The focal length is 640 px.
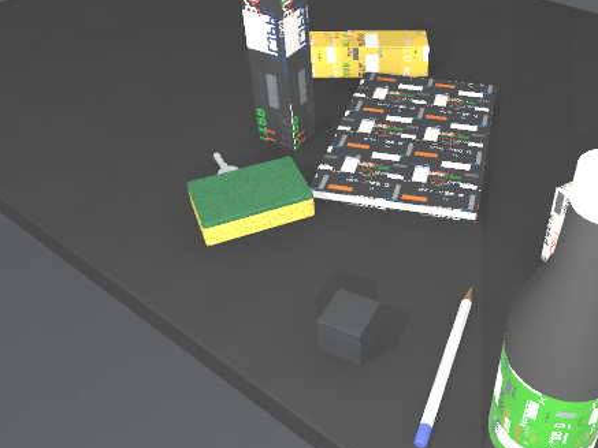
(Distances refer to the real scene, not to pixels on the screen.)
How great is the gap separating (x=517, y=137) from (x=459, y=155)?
85 millimetres

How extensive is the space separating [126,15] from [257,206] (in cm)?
51.3

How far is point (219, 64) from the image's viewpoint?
811mm

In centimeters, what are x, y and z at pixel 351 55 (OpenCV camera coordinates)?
(6.1, -20.0, 74.8)

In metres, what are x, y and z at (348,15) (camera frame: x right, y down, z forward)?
(0.070, -0.298, 0.901)

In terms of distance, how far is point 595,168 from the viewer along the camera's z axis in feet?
0.791

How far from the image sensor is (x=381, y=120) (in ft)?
2.206

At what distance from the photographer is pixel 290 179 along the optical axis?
1.917ft

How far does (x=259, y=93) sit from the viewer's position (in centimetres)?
64.2

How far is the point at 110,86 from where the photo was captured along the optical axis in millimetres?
785

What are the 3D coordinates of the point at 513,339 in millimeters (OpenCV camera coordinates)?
(103, 56, 303)

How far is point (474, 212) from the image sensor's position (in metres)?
0.553

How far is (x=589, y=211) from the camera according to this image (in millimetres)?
242

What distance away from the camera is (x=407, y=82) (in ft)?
2.390
